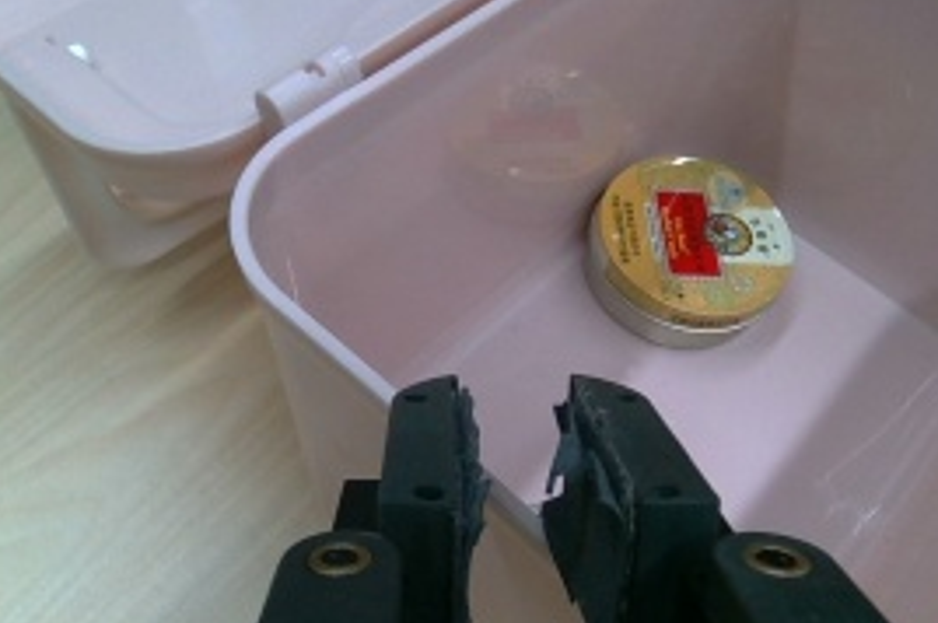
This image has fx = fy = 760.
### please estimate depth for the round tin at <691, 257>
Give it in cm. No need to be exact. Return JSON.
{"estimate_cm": 26}

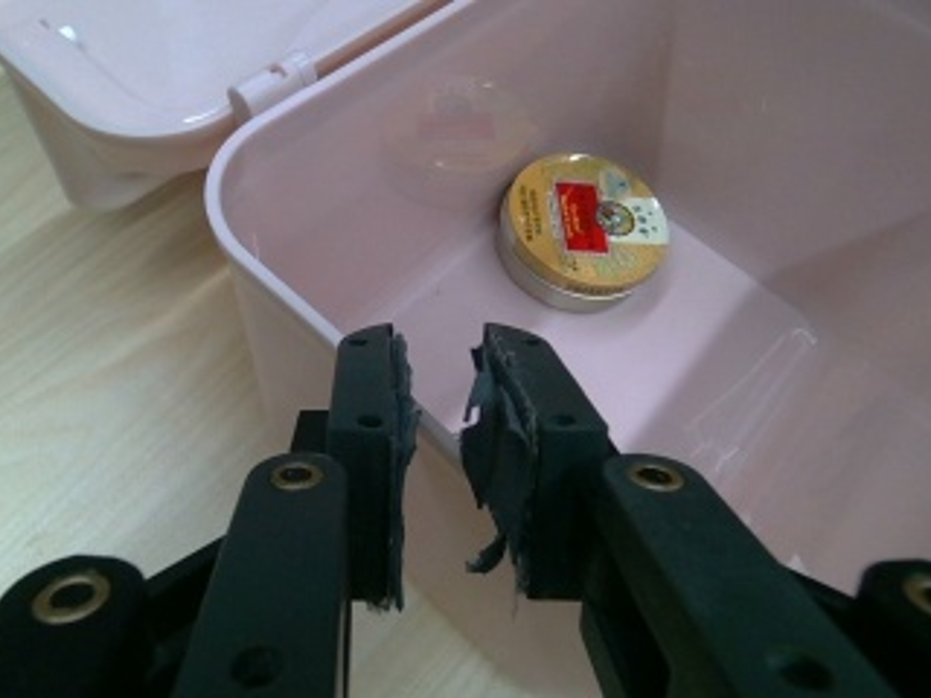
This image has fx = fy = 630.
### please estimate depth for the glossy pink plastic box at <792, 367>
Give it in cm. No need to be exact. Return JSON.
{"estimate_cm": 27}

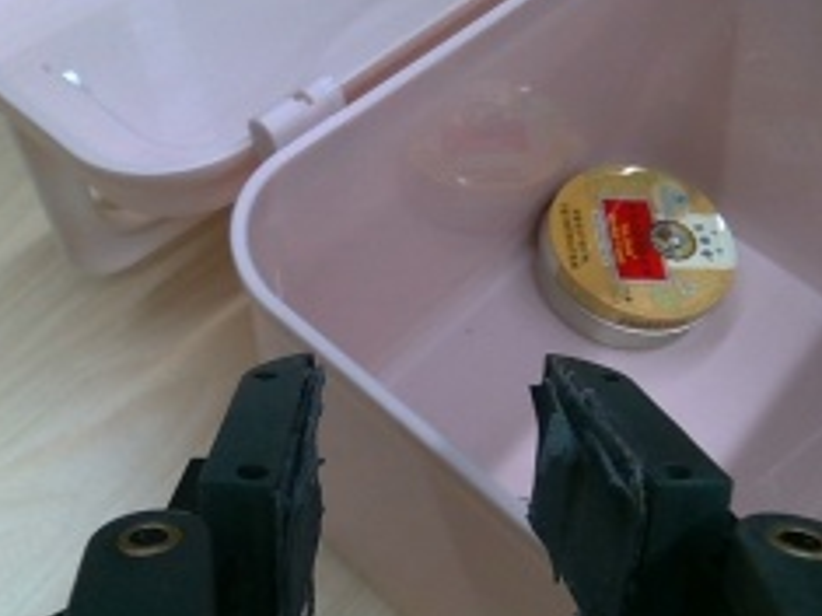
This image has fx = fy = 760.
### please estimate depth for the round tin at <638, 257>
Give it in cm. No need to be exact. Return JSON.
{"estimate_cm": 27}

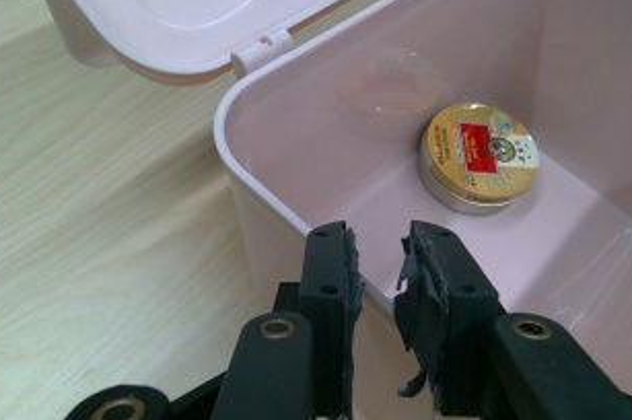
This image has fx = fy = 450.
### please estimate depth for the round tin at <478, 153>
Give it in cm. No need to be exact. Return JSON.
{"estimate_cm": 26}

